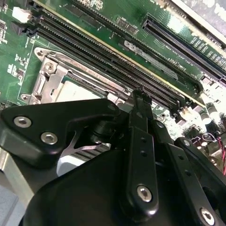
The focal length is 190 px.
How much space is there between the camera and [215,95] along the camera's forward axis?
16.3 cm

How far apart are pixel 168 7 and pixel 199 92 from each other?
9.8 cm

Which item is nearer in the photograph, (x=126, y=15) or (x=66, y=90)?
(x=126, y=15)

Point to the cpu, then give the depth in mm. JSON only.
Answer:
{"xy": [76, 90], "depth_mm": 170}

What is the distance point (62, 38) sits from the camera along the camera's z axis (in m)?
0.147

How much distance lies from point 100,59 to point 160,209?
0.399ft

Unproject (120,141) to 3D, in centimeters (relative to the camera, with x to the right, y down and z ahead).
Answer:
(0.4, 1.6, 10.5)

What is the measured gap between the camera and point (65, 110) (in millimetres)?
91

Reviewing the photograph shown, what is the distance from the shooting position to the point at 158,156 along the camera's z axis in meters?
0.100

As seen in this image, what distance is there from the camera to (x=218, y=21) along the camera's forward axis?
65 millimetres

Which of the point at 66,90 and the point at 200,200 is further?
the point at 66,90

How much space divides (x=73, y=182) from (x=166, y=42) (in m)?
0.111

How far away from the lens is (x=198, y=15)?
0.064 meters

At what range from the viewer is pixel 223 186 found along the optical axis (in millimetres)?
86

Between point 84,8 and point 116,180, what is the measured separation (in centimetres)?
11.5

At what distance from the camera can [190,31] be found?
0.433 ft

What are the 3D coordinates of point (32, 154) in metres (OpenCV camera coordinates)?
(-0.029, 0.015, 0.069)

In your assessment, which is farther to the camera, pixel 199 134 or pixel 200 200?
pixel 199 134
